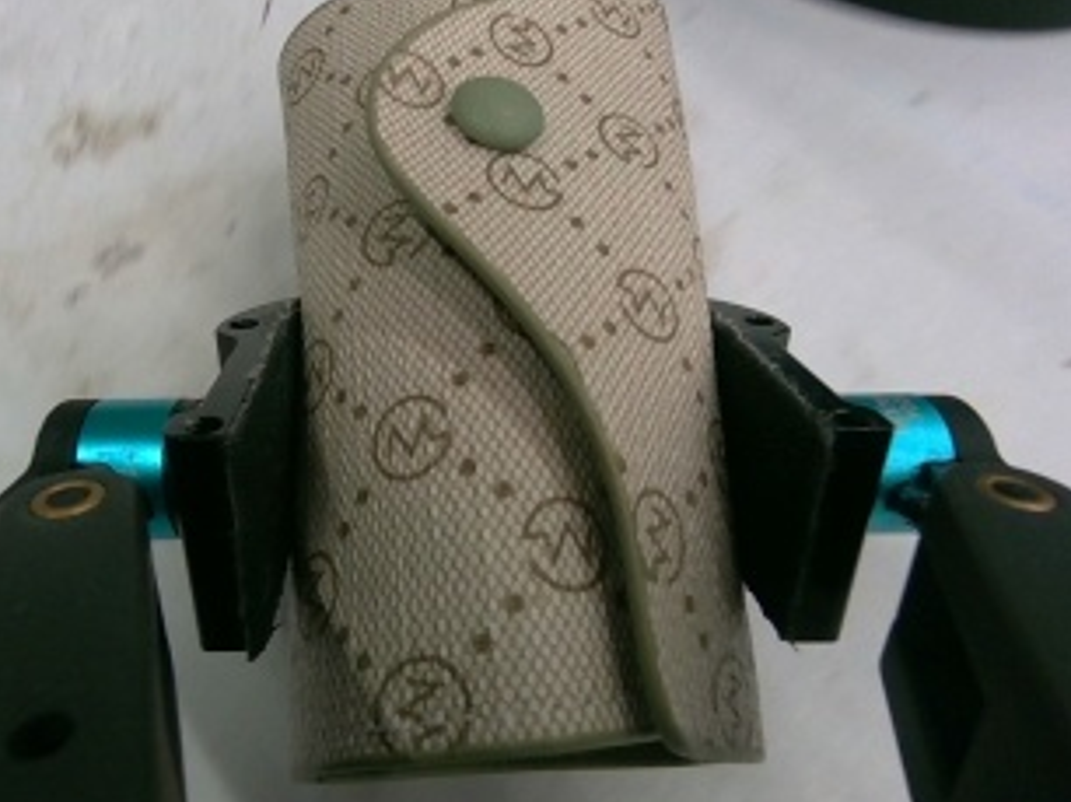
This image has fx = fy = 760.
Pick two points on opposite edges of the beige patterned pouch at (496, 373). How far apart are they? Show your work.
Physical size ≈ 4.5 cm
Edge pixels: (308, 381), (710, 364)
Apparent size = √((710 - 308)² + (381 - 364)²) = 402 px
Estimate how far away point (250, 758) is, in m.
0.102
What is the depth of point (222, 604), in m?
0.075
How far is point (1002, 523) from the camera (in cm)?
6.5
